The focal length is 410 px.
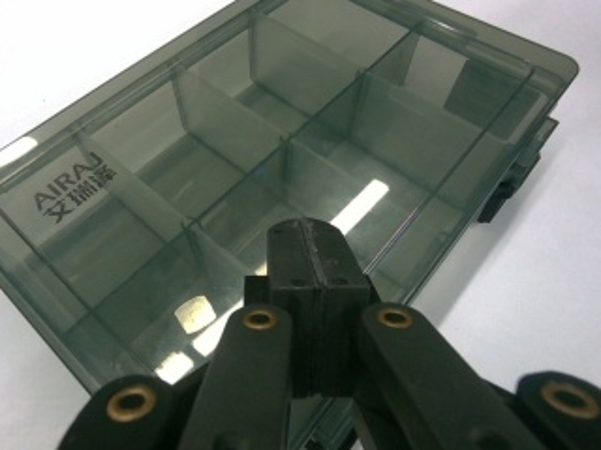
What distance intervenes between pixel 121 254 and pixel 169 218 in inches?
1.79

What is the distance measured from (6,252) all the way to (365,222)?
0.446 feet

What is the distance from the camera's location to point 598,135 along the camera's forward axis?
0.709 ft

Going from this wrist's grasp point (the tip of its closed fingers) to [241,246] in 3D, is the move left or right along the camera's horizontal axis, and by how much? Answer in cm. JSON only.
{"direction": "left", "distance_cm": 2.5}

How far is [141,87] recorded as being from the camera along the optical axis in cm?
16.3

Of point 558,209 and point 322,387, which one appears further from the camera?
point 558,209

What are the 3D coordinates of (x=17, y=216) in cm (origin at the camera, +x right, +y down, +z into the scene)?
(-10.4, -0.3, 14.2)

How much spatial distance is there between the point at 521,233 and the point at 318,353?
0.456 ft

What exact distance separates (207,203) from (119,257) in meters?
0.04

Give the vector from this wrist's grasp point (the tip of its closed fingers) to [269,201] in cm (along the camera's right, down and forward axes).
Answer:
(-1.4, -1.7, 5.5)

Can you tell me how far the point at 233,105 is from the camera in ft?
0.51

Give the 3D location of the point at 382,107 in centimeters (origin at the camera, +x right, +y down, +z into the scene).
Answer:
(3.4, -4.9, 17.4)

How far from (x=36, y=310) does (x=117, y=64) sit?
0.16 m

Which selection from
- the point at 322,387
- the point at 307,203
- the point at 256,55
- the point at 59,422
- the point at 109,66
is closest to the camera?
the point at 322,387

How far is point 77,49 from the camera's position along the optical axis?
23.0 centimetres

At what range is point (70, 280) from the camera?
0.514ft

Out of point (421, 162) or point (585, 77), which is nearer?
point (421, 162)

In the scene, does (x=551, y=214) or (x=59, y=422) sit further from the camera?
(x=551, y=214)

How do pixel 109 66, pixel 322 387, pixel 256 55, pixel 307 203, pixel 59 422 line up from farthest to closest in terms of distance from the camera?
pixel 109 66, pixel 256 55, pixel 307 203, pixel 59 422, pixel 322 387

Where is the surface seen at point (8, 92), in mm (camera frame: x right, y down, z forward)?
(-159, -72, 209)

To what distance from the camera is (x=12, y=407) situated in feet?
0.43

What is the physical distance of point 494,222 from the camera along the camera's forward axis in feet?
0.61

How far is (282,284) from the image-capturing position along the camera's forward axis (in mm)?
81

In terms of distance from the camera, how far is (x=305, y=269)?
87 mm

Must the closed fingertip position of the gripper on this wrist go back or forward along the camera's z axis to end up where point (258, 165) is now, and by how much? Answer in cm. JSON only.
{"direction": "forward", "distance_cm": 2.7}

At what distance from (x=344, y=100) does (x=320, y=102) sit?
0.03 meters

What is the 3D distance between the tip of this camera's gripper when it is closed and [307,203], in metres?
0.06
